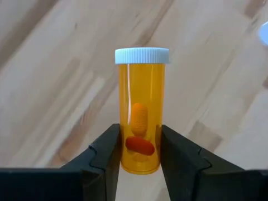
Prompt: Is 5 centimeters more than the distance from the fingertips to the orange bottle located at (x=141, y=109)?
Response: Yes

